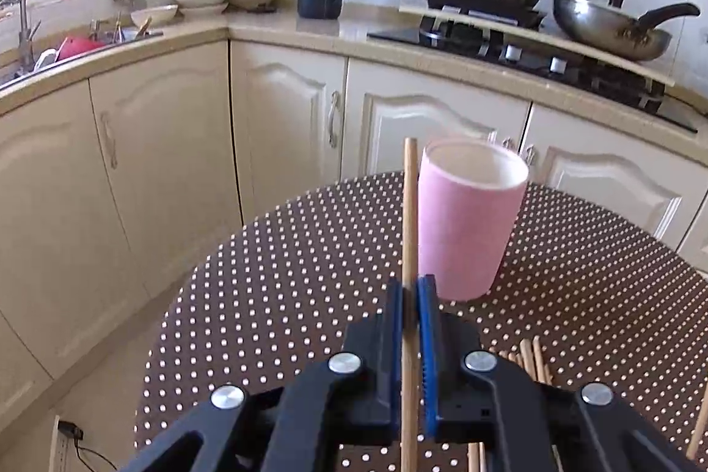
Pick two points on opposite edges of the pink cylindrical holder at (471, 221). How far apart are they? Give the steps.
Actual span ≈ 13.4 cm
Opposite edges: (455, 300), (478, 140)
Apparent span = √((478 − 455)² + (300 − 140)²) = 162 px
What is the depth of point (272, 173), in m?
1.085
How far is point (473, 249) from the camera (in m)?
0.275
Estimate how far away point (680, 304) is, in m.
0.315
